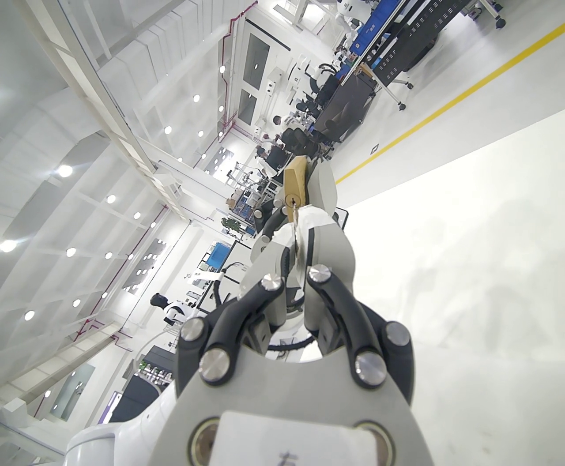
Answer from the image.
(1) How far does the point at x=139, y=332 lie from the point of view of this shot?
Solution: ~5.43 metres
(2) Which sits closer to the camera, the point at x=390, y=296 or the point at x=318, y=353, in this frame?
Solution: The point at x=390, y=296
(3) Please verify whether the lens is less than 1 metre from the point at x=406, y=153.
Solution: No
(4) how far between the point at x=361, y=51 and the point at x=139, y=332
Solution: ~7.42 metres
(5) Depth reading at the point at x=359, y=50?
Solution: ~1.85 metres
